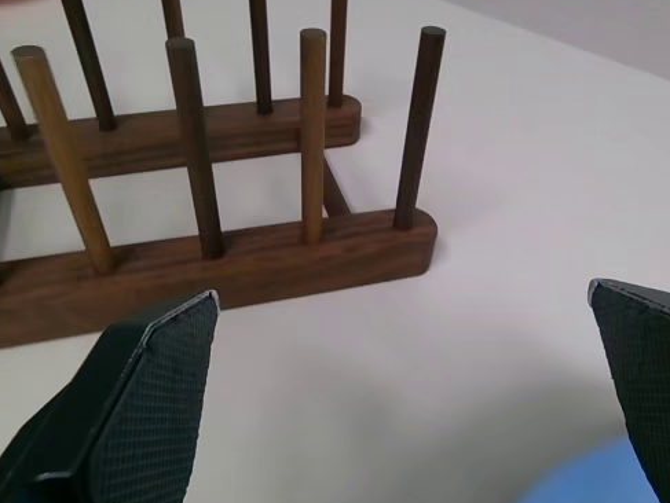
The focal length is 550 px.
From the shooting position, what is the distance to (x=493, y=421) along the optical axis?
0.17 metres

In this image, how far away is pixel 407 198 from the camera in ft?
0.69

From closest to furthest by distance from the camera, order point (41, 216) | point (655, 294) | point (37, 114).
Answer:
point (655, 294)
point (37, 114)
point (41, 216)

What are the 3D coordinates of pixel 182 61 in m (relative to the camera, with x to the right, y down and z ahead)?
(-0.042, -0.052, 0.152)

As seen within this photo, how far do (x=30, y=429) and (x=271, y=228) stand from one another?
0.15m

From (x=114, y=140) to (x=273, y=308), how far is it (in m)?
0.12

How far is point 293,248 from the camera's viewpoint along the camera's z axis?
0.21 m

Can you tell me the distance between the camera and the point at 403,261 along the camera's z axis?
21.9 cm

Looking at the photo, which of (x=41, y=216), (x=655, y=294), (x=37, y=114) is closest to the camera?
(x=655, y=294)

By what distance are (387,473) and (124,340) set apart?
11.1cm

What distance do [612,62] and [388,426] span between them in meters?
0.35

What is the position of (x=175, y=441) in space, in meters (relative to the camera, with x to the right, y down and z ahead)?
(-0.023, 0.028, 0.078)

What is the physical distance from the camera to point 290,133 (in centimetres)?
28.4

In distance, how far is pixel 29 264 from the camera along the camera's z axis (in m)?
0.20

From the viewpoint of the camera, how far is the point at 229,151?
0.28 m

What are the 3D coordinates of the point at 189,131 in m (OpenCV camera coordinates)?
(-0.044, -0.036, 0.167)

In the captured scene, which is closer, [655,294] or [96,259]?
[655,294]

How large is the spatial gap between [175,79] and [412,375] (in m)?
0.12

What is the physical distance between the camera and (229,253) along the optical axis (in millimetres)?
204

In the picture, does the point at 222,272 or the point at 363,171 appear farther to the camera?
the point at 363,171

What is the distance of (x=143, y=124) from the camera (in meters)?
0.27

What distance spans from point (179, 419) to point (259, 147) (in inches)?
8.56

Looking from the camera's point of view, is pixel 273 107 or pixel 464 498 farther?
pixel 273 107
